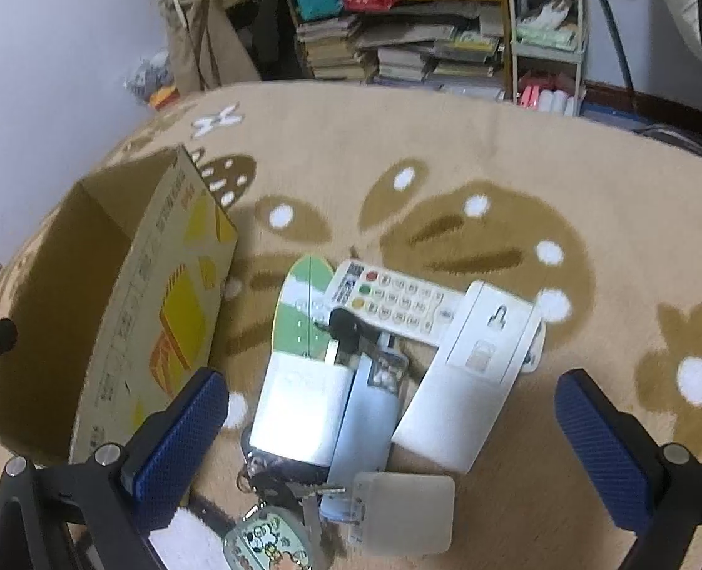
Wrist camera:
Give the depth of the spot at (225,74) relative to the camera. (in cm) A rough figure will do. 116 cm.
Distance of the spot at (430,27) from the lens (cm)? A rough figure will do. 93 cm.
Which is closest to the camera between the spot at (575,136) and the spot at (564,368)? The spot at (564,368).
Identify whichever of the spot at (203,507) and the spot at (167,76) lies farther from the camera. The spot at (167,76).
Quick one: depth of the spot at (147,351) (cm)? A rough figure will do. 22 cm.
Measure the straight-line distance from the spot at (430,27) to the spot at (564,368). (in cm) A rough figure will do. 109 cm.
